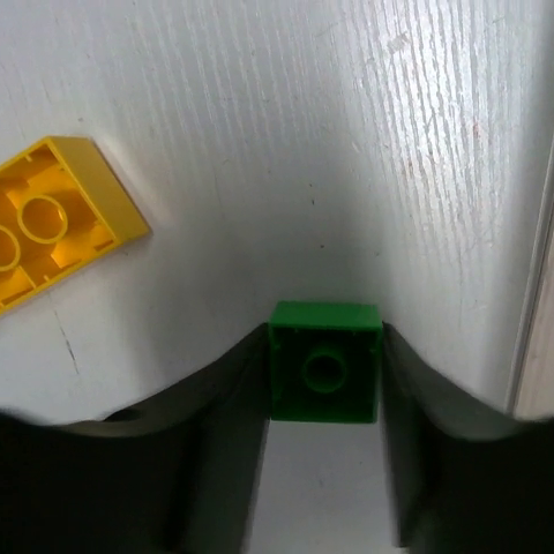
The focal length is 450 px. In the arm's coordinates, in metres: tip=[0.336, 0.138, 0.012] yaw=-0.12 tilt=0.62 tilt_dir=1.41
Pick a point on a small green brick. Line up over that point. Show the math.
Small green brick: at (323, 360)
Where the gripper would land: (326, 334)
Error right in the image ≈ -0.001 m
Error up in the image ≈ -0.001 m
Image right, in the arm's axes = (cos(yaw), sin(yaw)) = (cos(-0.12), sin(-0.12)) = (0.993, -0.120)
Image up, in the arm's axes = (-sin(yaw), cos(yaw)) = (0.120, 0.993)
Move = error right × image right + error up × image up = -0.001 × (0.993, -0.120) + (-0.001) × (0.120, 0.993) = (-0.001, -0.001) m
Goal = tip + move = (0.336, 0.138) + (-0.001, -0.001) = (0.335, 0.137) m
Distance to move = √((-0.001)² + (-0.001)²) = 0.001 m
Lined up before moving (within 0.02 m)? 0.001 < 0.02, so yes
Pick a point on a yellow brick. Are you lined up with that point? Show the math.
Yellow brick: at (45, 225)
Where the gripper would land: (326, 334)
Error right in the image ≈ -0.076 m
Error up in the image ≈ 0.038 m
Image right, in the arm's axes = (cos(yaw), sin(yaw)) = (cos(-0.12), sin(-0.12)) = (0.993, -0.120)
Image up, in the arm's axes = (-sin(yaw), cos(yaw)) = (0.120, 0.993)
Move = error right × image right + error up × image up = -0.076 × (0.993, -0.120) + 0.038 × (0.120, 0.993) = (-0.071, 0.047) m
Goal = tip + move = (0.336, 0.138) + (-0.071, 0.047) = (0.265, 0.185) m
Distance to move = √((-0.071)² + 0.047²) = 0.085 m
Lined up (within 0.02 m)? 0.085 ≥ 0.02, so no
